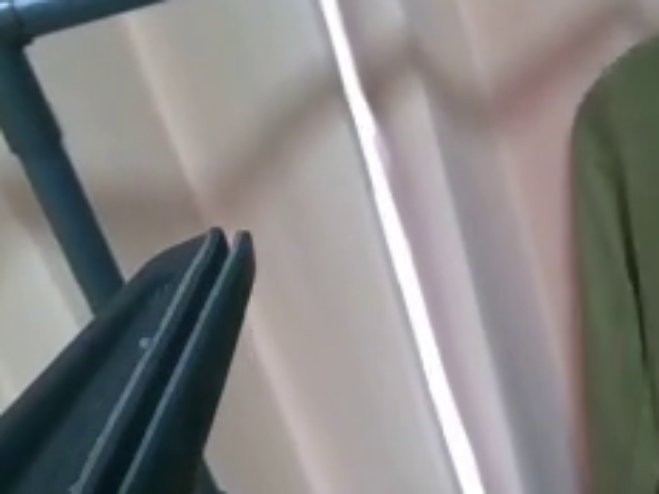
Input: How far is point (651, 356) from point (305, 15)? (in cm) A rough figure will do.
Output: 34
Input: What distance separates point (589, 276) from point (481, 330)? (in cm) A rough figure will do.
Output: 9
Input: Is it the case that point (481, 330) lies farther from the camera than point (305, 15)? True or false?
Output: True.
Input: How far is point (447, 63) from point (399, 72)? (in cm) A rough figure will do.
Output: 3
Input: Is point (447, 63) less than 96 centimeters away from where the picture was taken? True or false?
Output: True.
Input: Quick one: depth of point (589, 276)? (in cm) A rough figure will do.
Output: 65
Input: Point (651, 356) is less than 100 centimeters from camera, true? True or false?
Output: True.
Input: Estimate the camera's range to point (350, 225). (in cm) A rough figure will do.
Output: 63
